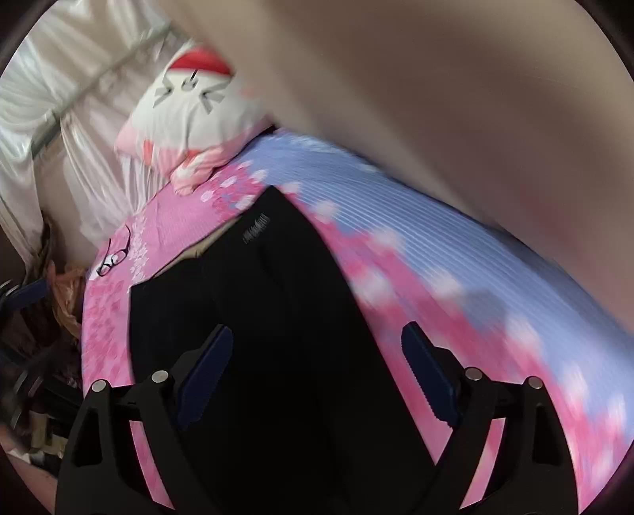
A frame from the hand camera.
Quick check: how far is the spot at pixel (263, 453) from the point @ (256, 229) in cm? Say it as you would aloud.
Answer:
Twenty-six centimetres
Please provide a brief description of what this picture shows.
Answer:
A gripper with two dark blue pads is positioned over a black piece of fabric lying on a pink and blue patterned bed covering, with a pair of glasses and a pillow bearing a cat-like face further back.
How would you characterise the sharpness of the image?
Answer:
Somewhat soft and blurry
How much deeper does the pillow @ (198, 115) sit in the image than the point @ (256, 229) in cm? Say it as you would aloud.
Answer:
Seven centimetres
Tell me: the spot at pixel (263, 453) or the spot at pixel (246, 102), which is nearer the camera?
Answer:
The spot at pixel (263, 453)
